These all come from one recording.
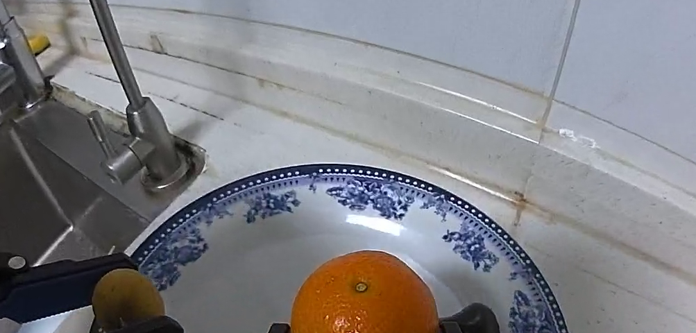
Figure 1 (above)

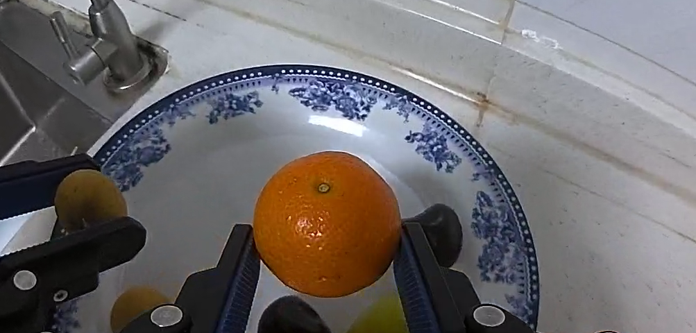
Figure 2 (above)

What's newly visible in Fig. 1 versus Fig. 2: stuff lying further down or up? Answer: up
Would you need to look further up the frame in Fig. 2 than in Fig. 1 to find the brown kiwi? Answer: yes
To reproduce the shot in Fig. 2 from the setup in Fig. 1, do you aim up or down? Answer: down
